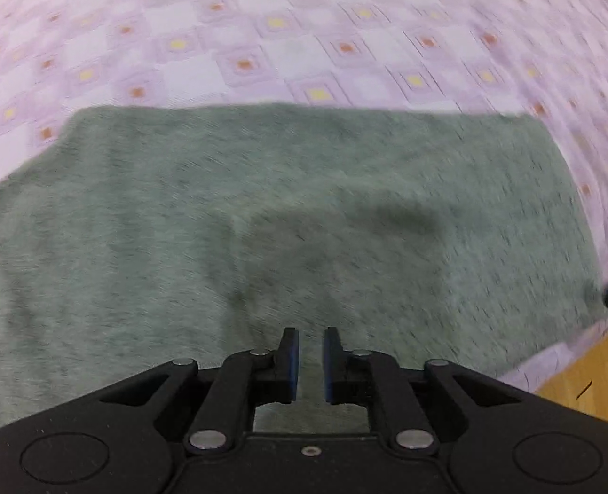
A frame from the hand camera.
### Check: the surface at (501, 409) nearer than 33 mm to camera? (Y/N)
N.

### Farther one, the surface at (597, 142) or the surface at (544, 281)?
surface at (597, 142)

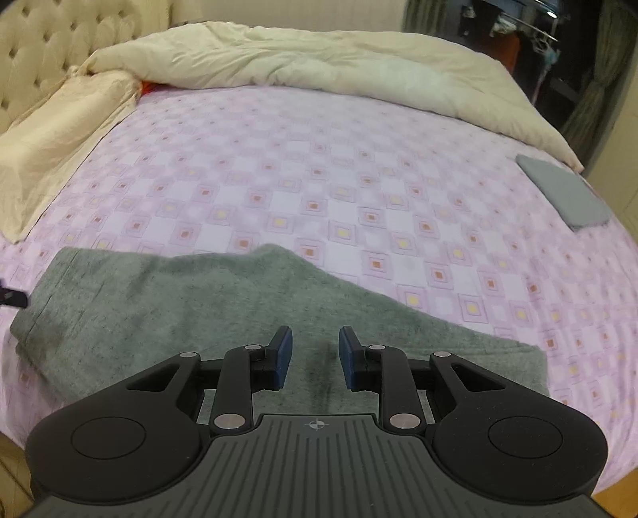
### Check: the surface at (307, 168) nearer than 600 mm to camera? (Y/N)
Y.

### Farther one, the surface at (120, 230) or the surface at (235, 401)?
surface at (120, 230)

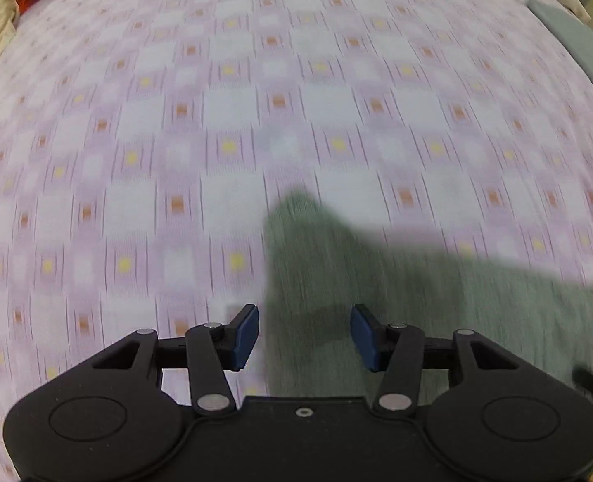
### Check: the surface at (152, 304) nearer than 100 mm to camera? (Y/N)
N.

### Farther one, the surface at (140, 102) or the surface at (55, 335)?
surface at (140, 102)

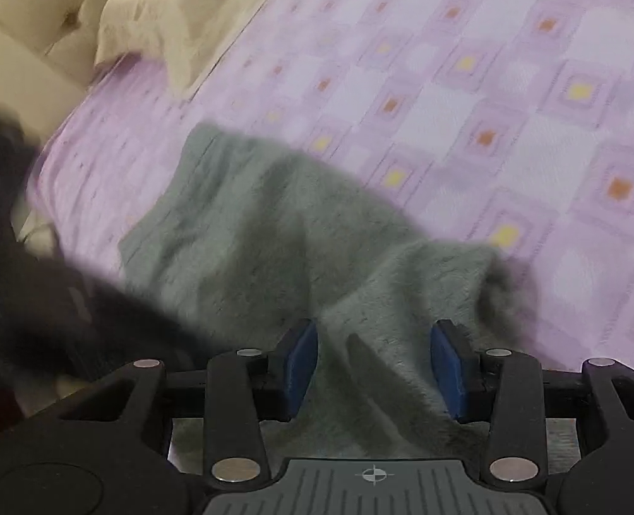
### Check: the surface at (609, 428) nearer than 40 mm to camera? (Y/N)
N.

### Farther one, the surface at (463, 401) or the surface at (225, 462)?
surface at (463, 401)

